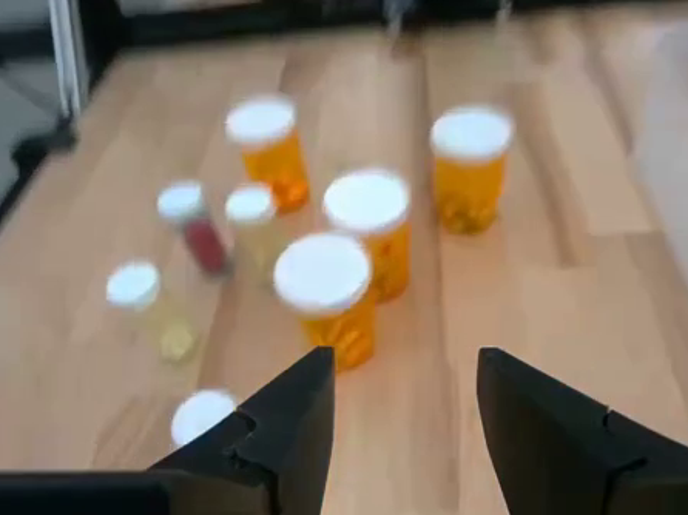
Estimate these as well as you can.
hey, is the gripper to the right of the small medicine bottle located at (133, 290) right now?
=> Yes.
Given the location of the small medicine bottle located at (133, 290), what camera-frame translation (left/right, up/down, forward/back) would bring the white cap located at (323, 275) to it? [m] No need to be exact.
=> Left by 0.10 m / down by 0.01 m / forward by 0.01 m.
